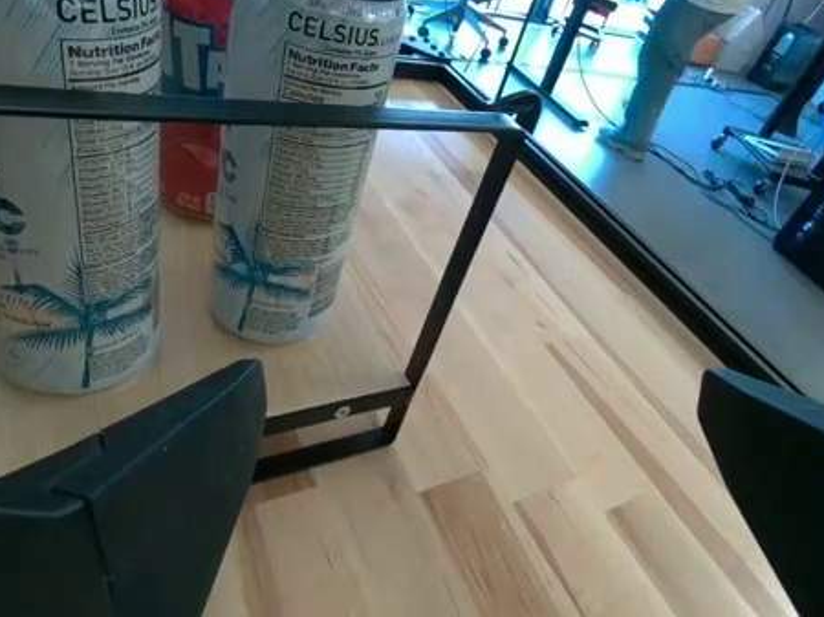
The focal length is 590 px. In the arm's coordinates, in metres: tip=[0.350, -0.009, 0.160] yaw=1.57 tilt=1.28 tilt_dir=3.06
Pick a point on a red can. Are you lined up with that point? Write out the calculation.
Red can: at (200, 0)
Spot straight below the gripper: below the image
Offset right in the image ≈ -0.115 m
Offset up in the image ≈ 0.200 m
Image right, in the arm's axes = (cos(yaw), sin(yaw)) = (cos(1.57), sin(1.57)) = (0.001, 1.000)
Image up, in the arm's axes = (-sin(yaw), cos(yaw)) = (-1.000, 0.001)
Move = offset right × image right + offset up × image up = -0.115 × (0.001, 1.000) + 0.200 × (-1.000, 0.001) = (-0.200, -0.115) m
Goal = tip + move = (0.350, -0.009) + (-0.200, -0.115) = (0.150, -0.124) m
Length of the move = √((-0.200)² + (-0.115)²) = 0.231 m
Lined up (within 0.02 m)? 0.231 ≥ 0.02, so no
